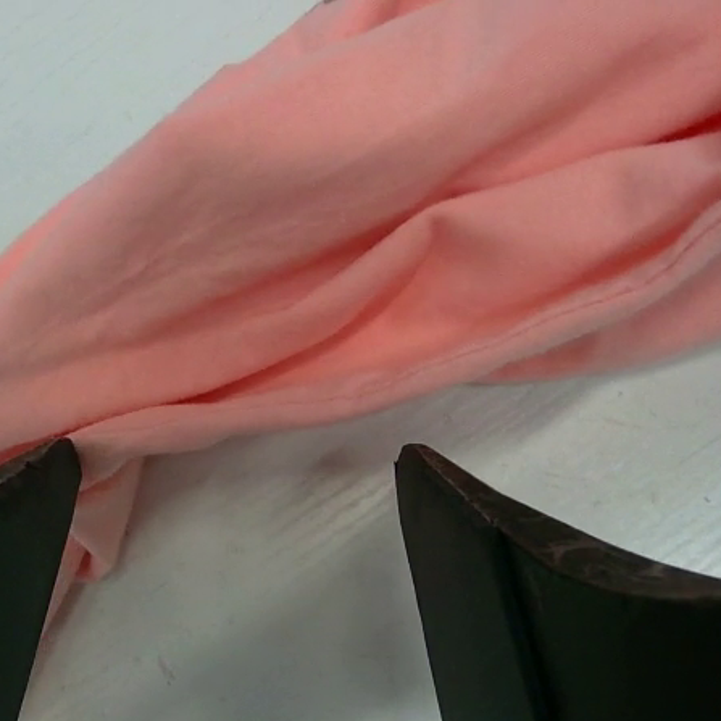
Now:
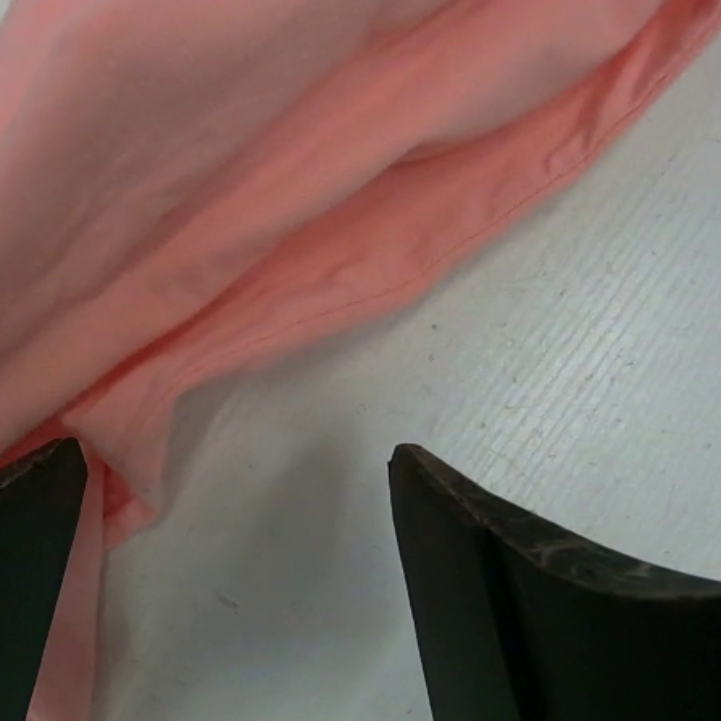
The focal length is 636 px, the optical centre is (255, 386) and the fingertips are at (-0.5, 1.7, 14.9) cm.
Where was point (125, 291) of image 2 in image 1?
[156, 344]
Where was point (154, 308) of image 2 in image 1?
[176, 368]
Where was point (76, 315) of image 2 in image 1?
[113, 357]
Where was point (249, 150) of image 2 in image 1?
[299, 264]
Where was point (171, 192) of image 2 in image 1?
[223, 281]
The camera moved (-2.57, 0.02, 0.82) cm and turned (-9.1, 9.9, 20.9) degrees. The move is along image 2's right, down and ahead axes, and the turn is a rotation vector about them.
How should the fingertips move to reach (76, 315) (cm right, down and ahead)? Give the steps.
In image 1: (113, 357)
Lens distortion: small
Without the rotation = (113, 357) rotated by (9.1, -9.9, -20.9) degrees = (-29, 329)
Disparity in x = -29 - 76 = -105 px
Pixels from centre = -29 - 255 = -284 px
Depth = (focal length * move right - pixels from centre * move ahead) / disparity = (636 * (-2.57) - (-284) * 0.82) / (-105) = (-1634.52 - (-232.88)) / (-105) = -1401.64 / (-105) = 13.3 cm
Right of the camera = (x - centre x) * depth / focal length = (76 - 255) * 13.3 / 636 = -3.7 cm
Down from the camera = (y - centre y) * depth / focal length = (315 - 386) * 13.3 / 636 = -1.5 cm
From the fingertips = (right, down, depth) - fingertips = (-3.7, -1.5, 13.3) - (-0.5, 1.7, 14.9) = (-3.2, -3.2, -1.6) cm
Between the fingers? no
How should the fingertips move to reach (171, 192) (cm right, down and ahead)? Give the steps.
In image 1: (223, 281)
Lens distortion: small
Without the rotation = (223, 281) rotated by (9.1, -9.9, -20.9) degrees = (52, 212)
Disparity in x = 52 - 171 = -119 px
Pixels from centre = 52 - 255 = -203 px
Depth = (focal length * move right - pixels from centre * move ahead) / disparity = (636 * (-2.57) - (-203) * 0.82) / (-119) = (-1634.52 - (-166.46)) / (-119) = -1468.06 / (-119) = 12.3 cm
Right of the camera = (x - centre x) * depth / focal length = (171 - 255) * 12.3 / 636 = -1.6 cm
Down from the camera = (y - centre y) * depth / focal length = (192 - 386) * 12.3 / 636 = -3.8 cm
From the fingertips = (right, down, depth) - fingertips = (-1.6, -3.8, 12.3) - (-0.5, 1.7, 14.9) = (-1.1, -5.5, -2.6) cm
Between the fingers? no
